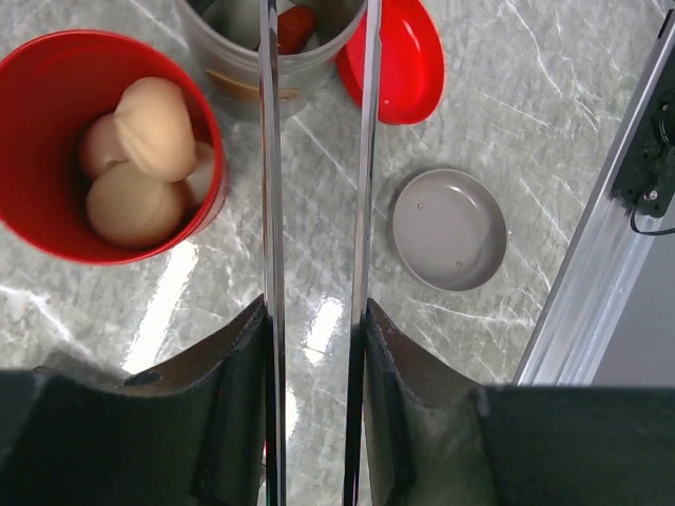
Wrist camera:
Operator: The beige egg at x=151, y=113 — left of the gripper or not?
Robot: yes
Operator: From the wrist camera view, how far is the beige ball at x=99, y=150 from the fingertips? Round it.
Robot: From the end effector fingertips to the beige ball at x=99, y=150 it is 21 cm.
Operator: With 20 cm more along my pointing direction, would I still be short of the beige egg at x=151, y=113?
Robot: no
